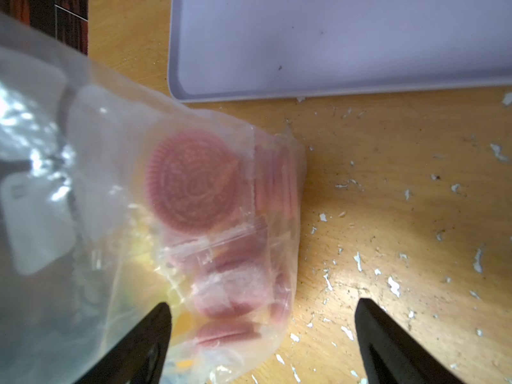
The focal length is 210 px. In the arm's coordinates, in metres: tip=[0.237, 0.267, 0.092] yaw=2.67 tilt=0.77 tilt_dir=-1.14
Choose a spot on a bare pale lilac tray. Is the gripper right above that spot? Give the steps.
Bare pale lilac tray: pixel (347, 89)
Spot straight below the gripper: (329, 260)
Error right in the image: about 0.013 m
Error up in the image: about 0.115 m
Image right, in the arm's axes = (cos(yaw), sin(yaw)) = (cos(2.67), sin(2.67)) = (-0.891, 0.454)
Image up, in the arm's axes = (-sin(yaw), cos(yaw)) = (-0.454, -0.891)
Move = error right * image right + error up * image up = 0.013 * (-0.891, 0.454) + 0.115 * (-0.454, -0.891) = (-0.064, -0.097) m
Goal = tip + move = (0.237, 0.267) + (-0.064, -0.097) = (0.173, 0.170) m
Length of the move = sqrt((-0.064)^2 + (-0.097)^2) = 0.116 m
Lined up (within 0.02 m)? 0.116 >= 0.02, so no
